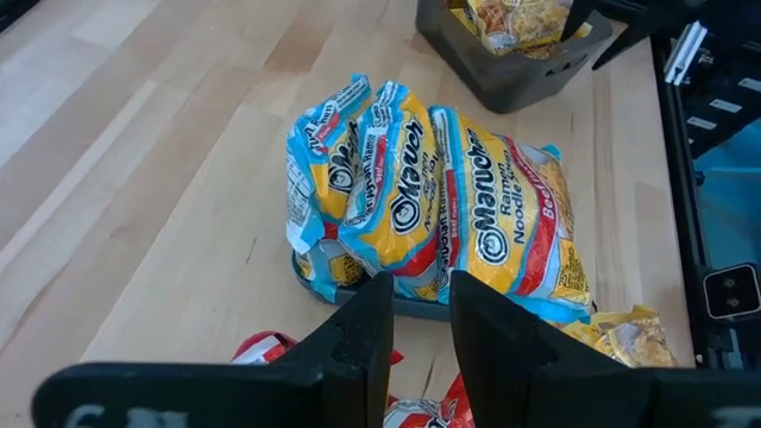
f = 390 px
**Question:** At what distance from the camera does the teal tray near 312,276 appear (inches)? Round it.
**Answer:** Roughly 10 inches.

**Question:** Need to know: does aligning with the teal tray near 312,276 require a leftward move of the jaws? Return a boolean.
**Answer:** True

